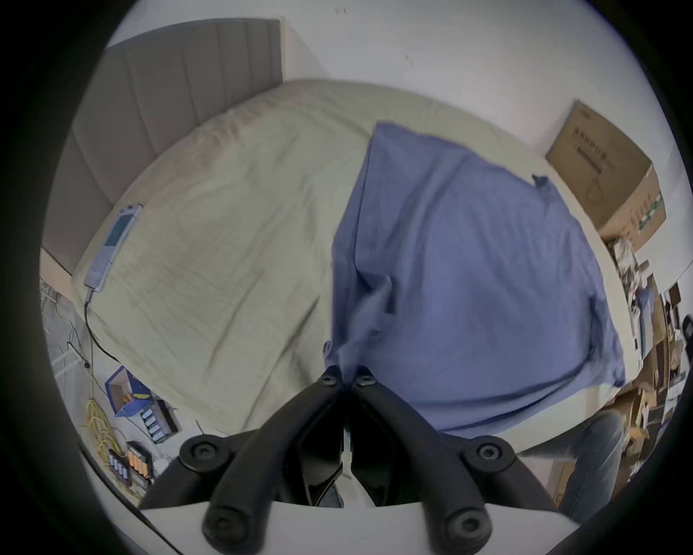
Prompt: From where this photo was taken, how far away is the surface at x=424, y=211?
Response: 8.8 inches

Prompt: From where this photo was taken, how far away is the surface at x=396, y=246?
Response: 7.8 inches

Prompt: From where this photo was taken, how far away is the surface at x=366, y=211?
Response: 8.6 inches

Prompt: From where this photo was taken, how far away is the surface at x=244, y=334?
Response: 5.7 inches

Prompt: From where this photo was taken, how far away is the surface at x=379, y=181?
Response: 9.6 inches

